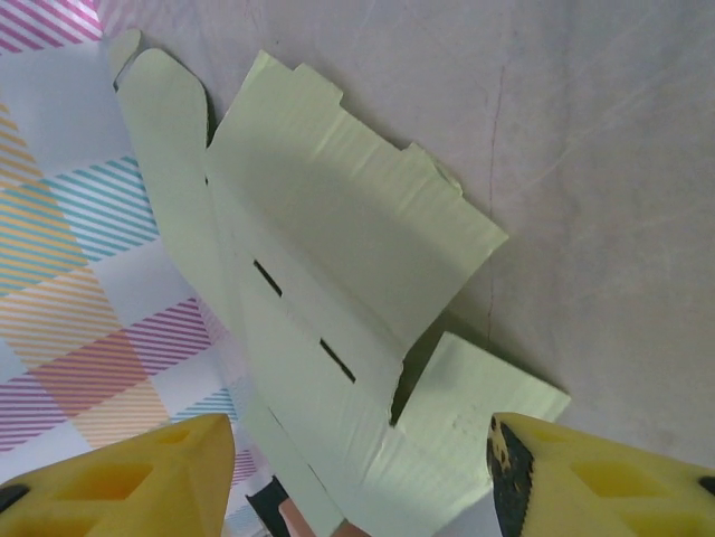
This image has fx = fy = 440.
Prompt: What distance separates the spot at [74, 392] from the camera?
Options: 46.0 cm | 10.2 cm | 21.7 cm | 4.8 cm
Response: 46.0 cm

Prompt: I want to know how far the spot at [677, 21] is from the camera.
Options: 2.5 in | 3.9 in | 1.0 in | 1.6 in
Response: 2.5 in

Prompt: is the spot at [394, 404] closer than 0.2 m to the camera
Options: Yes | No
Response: Yes

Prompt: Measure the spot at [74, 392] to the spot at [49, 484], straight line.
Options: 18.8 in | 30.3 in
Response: 18.8 in

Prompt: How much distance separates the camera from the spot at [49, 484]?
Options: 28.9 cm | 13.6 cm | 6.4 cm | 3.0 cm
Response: 6.4 cm

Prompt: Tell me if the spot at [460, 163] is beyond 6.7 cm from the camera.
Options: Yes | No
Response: Yes

